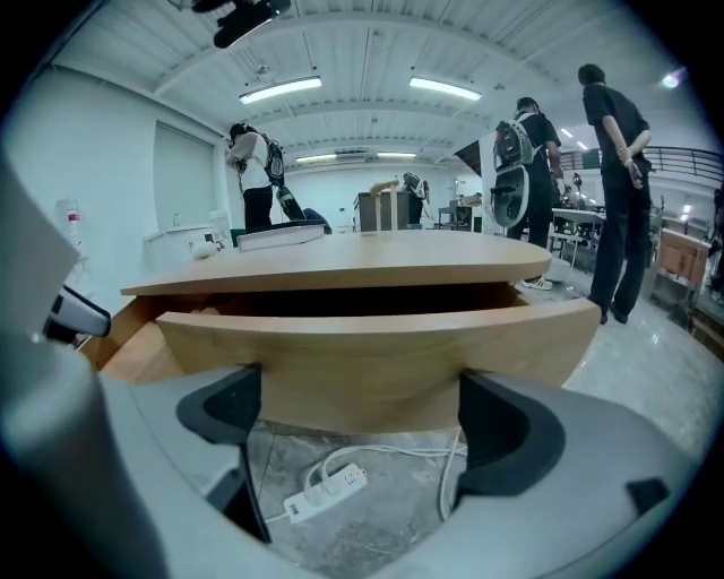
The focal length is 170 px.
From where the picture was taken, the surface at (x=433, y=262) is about 0.12 meters away.
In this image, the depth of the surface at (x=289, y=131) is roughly 3.04 meters.
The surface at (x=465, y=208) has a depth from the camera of 3.87 meters.
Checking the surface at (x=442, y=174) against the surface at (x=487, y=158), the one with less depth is the surface at (x=487, y=158).
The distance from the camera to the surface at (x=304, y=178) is 5.06 meters.
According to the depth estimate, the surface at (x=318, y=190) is 5.25 meters from the camera.
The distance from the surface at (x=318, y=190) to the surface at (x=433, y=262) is 6.20 meters.
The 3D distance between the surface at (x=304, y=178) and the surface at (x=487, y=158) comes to 5.38 meters.
